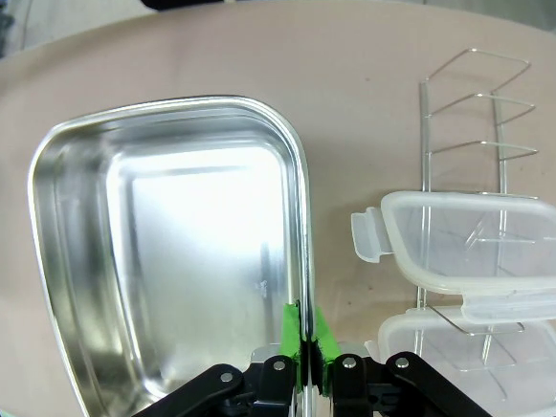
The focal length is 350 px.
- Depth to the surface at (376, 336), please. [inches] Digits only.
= 13.3
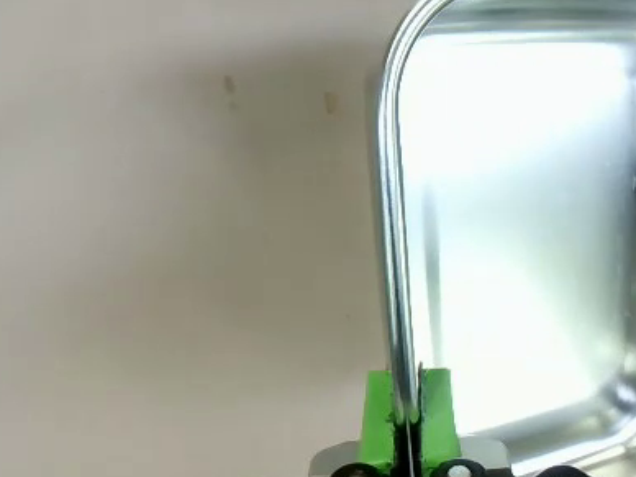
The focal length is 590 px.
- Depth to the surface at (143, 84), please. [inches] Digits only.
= 12.6
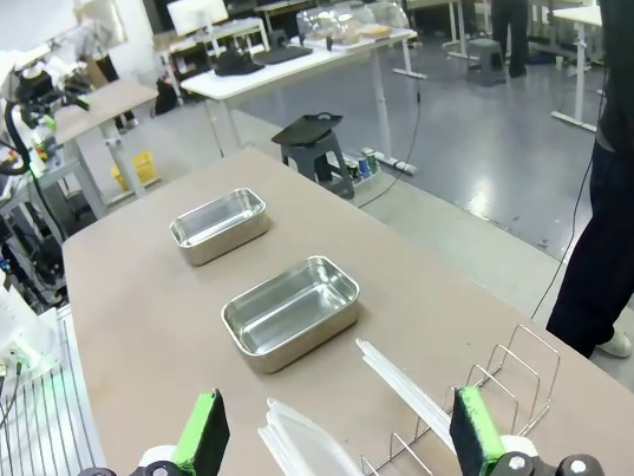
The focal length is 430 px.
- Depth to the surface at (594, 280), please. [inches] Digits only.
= 39.0
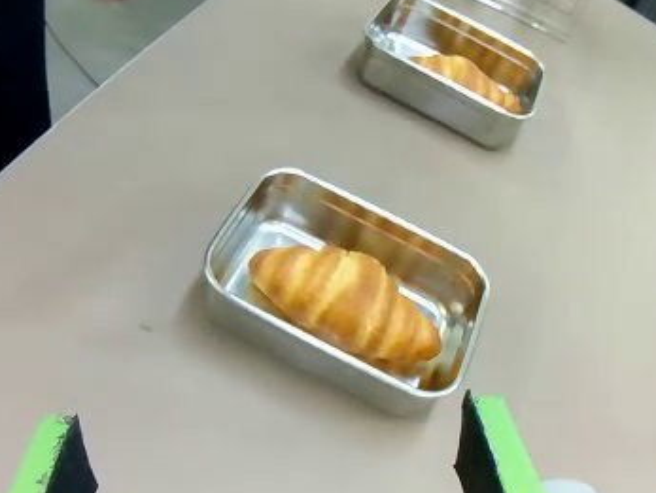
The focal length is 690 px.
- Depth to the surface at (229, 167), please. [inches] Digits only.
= 21.9
